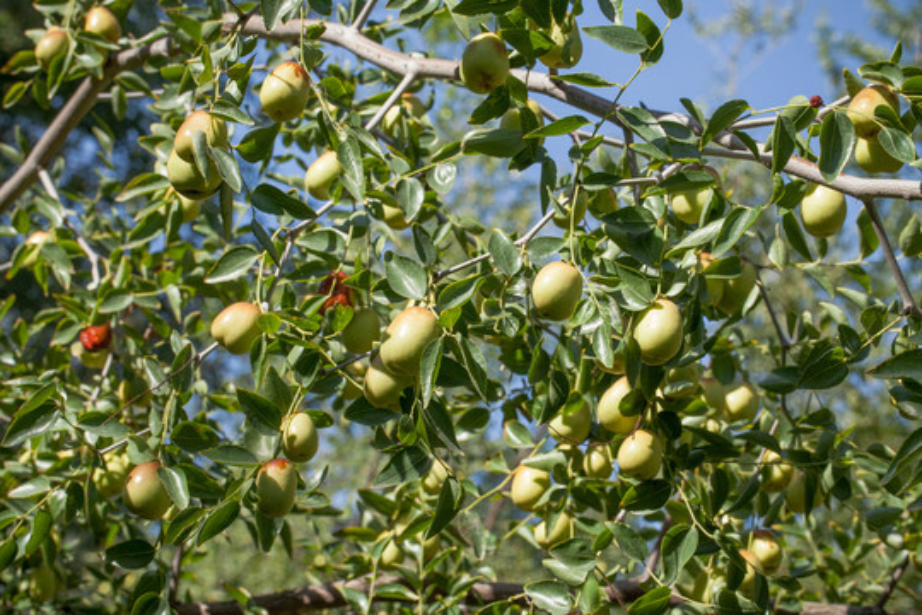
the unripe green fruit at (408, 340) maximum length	4 cm
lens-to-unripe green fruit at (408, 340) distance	63 cm
